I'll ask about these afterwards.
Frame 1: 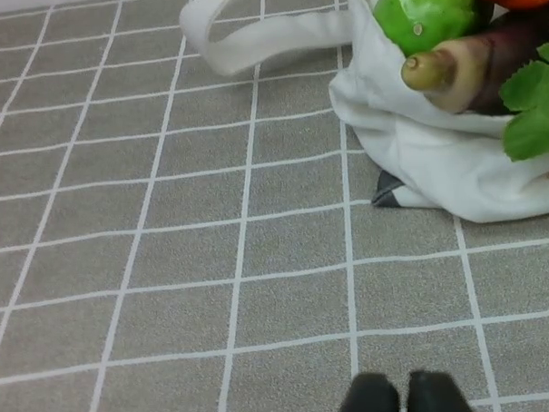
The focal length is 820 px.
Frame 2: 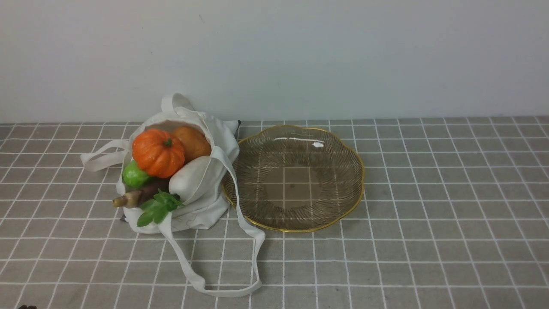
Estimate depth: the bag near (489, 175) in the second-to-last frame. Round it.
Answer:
0.31 m
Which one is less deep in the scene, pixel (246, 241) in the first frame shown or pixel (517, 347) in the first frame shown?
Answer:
pixel (517, 347) in the first frame shown
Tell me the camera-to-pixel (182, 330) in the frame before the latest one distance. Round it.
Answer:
0.31 m
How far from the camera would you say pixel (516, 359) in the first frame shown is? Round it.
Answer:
0.27 m
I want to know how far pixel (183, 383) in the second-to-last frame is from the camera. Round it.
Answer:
0.29 m
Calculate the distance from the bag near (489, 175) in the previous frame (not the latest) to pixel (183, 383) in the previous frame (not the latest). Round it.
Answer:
0.14 m
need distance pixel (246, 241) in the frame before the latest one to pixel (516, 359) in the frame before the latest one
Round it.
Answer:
0.12 m
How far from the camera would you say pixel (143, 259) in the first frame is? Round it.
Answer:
0.35 m
